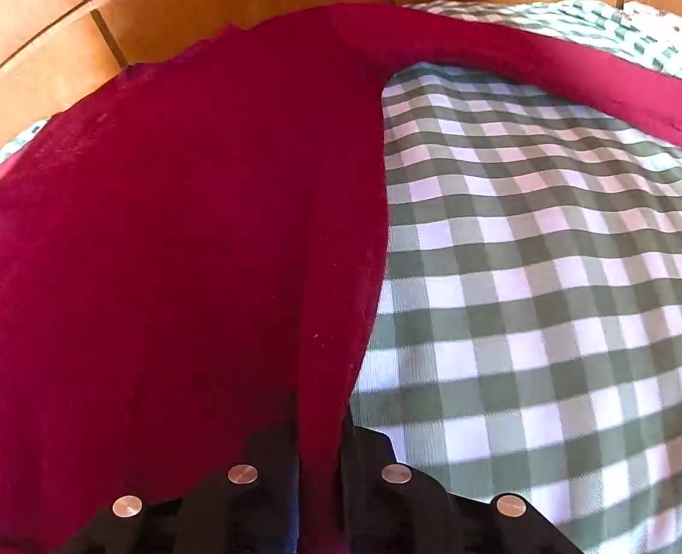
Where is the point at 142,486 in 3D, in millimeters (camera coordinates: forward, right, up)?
(127, -86, -89)

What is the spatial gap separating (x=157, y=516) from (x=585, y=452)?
148 mm

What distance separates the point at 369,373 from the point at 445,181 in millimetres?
117

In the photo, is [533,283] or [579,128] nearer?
[533,283]

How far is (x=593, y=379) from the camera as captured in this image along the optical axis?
0.129m

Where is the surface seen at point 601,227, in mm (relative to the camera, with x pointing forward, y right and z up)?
(168, 142, 30)

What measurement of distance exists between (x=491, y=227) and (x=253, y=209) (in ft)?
0.407

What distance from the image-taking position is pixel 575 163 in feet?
0.656

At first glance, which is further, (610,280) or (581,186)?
(581,186)

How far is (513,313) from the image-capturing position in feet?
0.498

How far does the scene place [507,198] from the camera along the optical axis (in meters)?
0.188

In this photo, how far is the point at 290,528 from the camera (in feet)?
0.215

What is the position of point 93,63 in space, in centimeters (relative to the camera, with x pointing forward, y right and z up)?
(41.3, -36.7, 34.2)

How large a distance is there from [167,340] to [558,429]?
0.584ft

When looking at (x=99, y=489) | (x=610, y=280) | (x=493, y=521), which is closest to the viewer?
(x=493, y=521)

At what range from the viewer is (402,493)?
7.1 centimetres

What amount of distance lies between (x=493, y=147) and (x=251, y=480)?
225mm

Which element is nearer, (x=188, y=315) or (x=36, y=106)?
(x=188, y=315)

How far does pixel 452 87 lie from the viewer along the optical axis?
256mm

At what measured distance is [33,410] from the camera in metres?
0.144

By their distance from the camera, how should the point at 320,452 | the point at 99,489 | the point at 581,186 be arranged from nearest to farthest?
the point at 320,452, the point at 99,489, the point at 581,186

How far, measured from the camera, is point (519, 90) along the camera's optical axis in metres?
0.254

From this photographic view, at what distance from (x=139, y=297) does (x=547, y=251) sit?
21.0 centimetres
